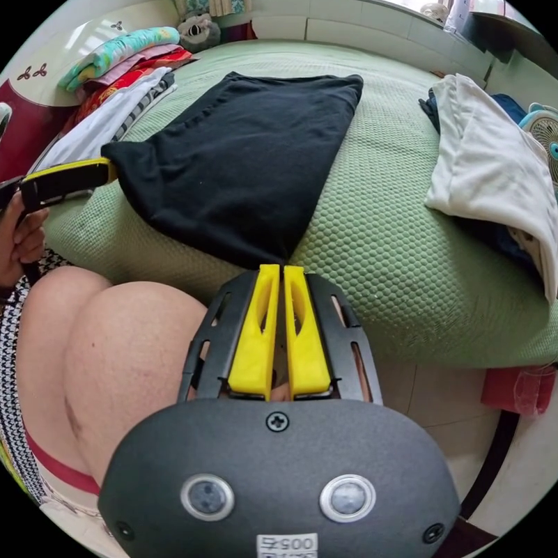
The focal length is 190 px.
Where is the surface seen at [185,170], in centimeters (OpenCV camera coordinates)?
(-13.8, -15.7, 24.1)

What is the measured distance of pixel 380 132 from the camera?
25.6 centimetres

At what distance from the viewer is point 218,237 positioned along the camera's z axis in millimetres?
209

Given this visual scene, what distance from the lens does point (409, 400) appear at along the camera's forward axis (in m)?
0.607

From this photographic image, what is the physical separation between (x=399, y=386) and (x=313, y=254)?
2.547 feet

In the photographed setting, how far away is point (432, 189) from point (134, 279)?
450mm

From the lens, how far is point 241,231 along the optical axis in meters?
0.207

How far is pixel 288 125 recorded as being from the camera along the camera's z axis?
0.265 meters

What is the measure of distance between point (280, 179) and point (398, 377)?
82.7cm

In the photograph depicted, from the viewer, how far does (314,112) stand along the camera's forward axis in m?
0.278

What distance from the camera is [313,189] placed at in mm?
211

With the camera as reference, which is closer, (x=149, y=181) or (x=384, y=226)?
(x=384, y=226)

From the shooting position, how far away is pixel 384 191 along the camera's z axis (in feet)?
0.699

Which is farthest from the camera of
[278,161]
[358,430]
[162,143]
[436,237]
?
[162,143]

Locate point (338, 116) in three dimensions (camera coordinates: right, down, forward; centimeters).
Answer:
(10.5, -29.3, 27.0)

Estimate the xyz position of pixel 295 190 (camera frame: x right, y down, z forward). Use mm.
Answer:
(18, -102, 212)

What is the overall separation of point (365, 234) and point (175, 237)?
0.225 meters

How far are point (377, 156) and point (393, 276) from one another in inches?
7.76

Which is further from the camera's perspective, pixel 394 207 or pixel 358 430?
pixel 394 207

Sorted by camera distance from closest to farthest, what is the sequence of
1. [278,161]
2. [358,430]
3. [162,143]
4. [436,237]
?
1. [358,430]
2. [436,237]
3. [278,161]
4. [162,143]

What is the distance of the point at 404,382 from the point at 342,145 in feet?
2.781

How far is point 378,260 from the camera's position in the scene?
19.4 cm
